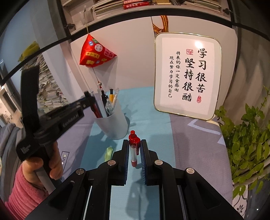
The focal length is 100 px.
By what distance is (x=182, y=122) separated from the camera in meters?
0.275

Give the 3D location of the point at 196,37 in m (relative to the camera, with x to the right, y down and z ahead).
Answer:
(0.167, -0.208, 0.181)

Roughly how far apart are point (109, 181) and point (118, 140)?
0.222m

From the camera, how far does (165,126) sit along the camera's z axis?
0.279 meters

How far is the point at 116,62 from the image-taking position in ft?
1.817

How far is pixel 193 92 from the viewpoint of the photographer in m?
0.248

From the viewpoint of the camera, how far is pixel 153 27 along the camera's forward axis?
373 mm

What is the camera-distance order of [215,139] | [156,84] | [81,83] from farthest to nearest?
[81,83] → [156,84] → [215,139]

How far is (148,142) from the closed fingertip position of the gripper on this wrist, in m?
0.139

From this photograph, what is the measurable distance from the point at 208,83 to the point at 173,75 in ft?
0.339

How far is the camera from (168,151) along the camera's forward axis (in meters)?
0.231

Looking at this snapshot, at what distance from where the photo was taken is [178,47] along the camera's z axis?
0.719 feet

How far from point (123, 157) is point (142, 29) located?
56.0 centimetres

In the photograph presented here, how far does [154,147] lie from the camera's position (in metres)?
0.245

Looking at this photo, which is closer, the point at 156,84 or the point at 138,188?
the point at 138,188

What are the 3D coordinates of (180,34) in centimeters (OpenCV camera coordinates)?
(12.5, -22.0, 19.9)

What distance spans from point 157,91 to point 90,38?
1.543 feet

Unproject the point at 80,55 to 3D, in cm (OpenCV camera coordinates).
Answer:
(-26.6, -29.8, 40.6)

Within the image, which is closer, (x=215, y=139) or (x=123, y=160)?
(x=123, y=160)

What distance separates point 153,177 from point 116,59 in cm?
61.5

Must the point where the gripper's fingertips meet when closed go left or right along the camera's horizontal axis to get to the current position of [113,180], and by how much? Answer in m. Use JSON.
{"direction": "left", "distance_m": 0.017}

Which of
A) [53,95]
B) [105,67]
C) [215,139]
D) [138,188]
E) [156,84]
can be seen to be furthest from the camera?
[53,95]

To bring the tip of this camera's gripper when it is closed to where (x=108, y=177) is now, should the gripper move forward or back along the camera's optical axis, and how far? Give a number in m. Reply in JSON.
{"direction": "back", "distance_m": 0.066}

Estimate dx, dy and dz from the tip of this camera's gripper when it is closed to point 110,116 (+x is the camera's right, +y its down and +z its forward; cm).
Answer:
(-5.2, -3.5, 8.9)

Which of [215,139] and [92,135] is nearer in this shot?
[215,139]

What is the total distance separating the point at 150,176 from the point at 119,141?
0.716 ft

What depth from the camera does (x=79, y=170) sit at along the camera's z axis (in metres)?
0.066
